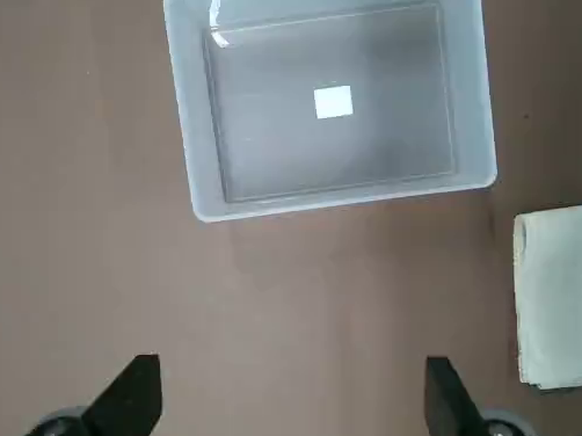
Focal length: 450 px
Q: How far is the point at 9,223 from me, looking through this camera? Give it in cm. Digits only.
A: 60.6
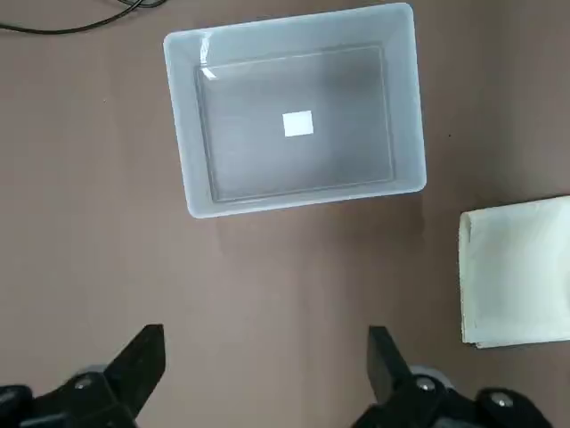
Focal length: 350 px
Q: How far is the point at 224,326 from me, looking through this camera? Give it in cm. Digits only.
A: 58.7
